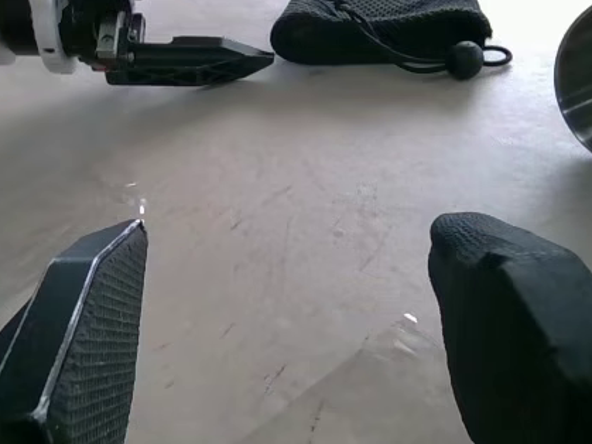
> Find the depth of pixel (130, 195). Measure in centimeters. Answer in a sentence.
The z-distance from the camera to pixel (130, 195) is 24.1cm.
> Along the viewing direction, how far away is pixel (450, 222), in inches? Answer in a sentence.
Pixel (450, 222) sits 3.8in from the camera.
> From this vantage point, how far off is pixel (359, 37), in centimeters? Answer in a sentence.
Relative to the camera, pixel (359, 37) sits at a depth of 28.8cm.
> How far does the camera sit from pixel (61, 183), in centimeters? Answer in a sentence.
Measured from the camera, pixel (61, 183) is 25.6cm away.
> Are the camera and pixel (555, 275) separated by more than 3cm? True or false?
True.
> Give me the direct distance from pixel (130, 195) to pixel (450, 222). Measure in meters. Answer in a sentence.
Pixel (130, 195) and pixel (450, 222) are 0.175m apart.
